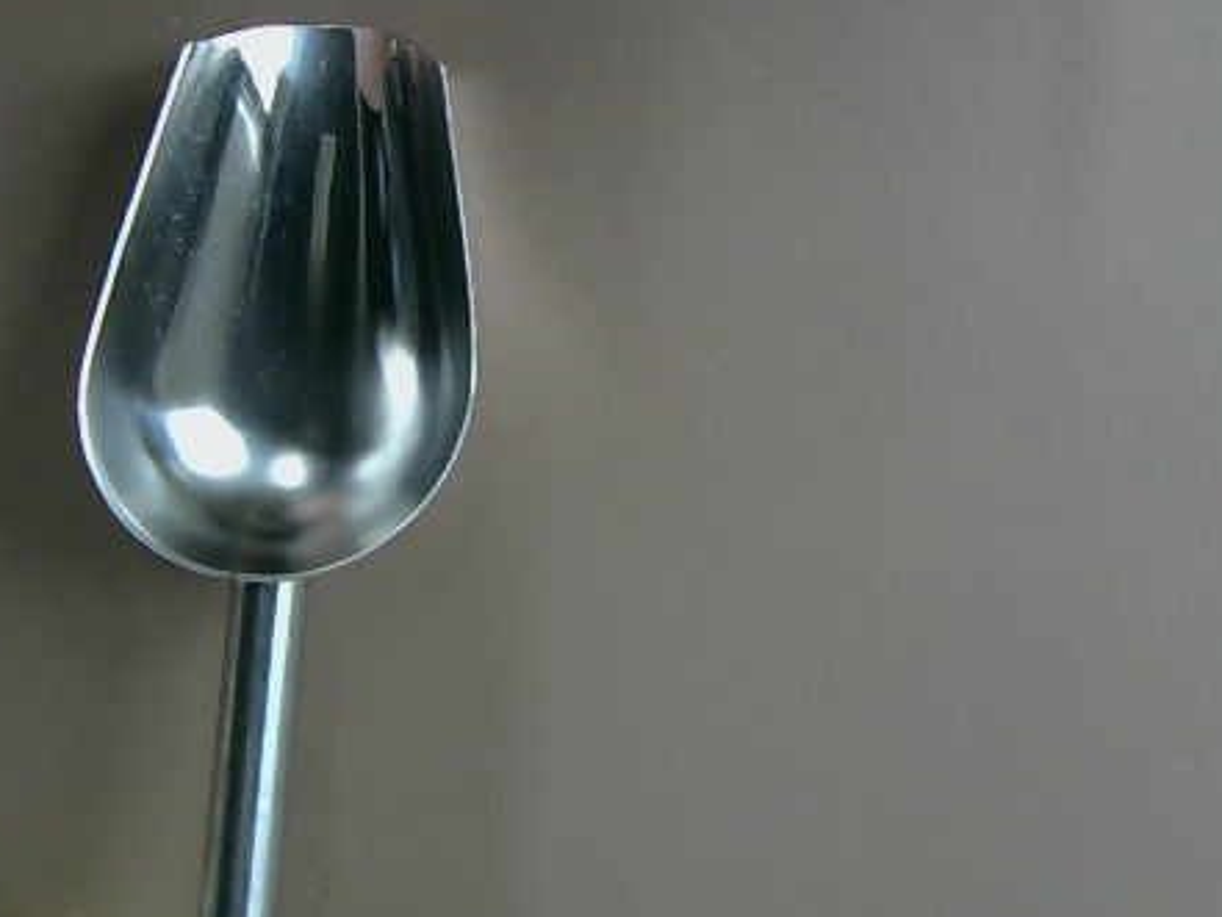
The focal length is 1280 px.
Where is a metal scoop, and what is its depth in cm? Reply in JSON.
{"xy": [281, 344], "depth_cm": 34.1}
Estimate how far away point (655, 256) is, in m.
0.362
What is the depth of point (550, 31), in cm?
36.1
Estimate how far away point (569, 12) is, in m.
0.361
